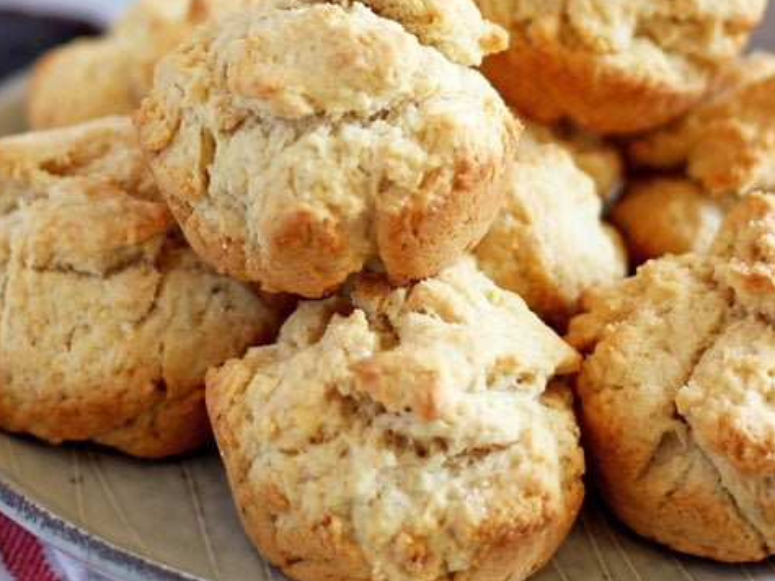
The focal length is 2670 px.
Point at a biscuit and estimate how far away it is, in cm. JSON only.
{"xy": [333, 121], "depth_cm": 44.8}
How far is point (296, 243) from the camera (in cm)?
44.2
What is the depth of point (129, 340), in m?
0.476
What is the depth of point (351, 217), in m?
0.444
